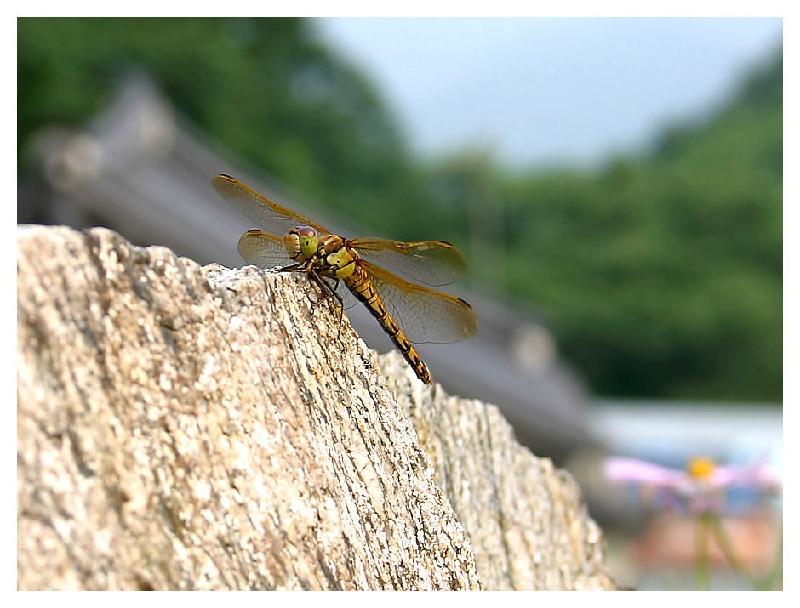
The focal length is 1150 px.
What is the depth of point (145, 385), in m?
0.259
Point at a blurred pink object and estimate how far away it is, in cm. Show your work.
Pixel: (692, 480)
Endpoints: (605, 473), (780, 486)
Span in the image = sqrt((780 - 605)^2 + (486 - 473)^2) = 175 px
Physical span ≈ 6.5 cm
Depth = focal length * physical span / span in the image = 1150 * 6.5 / 175 = 42.7 cm
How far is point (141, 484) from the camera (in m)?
0.257
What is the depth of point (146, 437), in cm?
25.8
